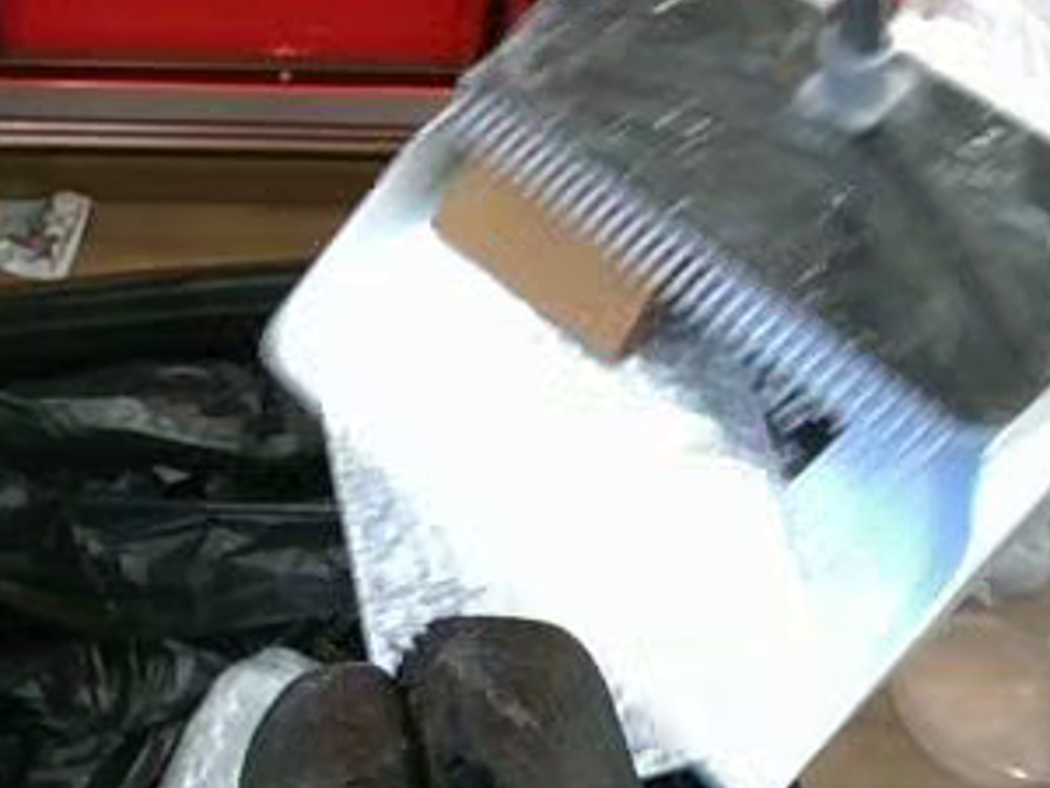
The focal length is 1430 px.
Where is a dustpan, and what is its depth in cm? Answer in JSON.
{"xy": [904, 285], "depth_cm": 42.7}
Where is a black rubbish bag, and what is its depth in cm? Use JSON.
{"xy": [43, 558], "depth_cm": 76.1}
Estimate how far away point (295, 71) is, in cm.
96.8
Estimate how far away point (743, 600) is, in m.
0.485
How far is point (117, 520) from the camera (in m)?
0.779
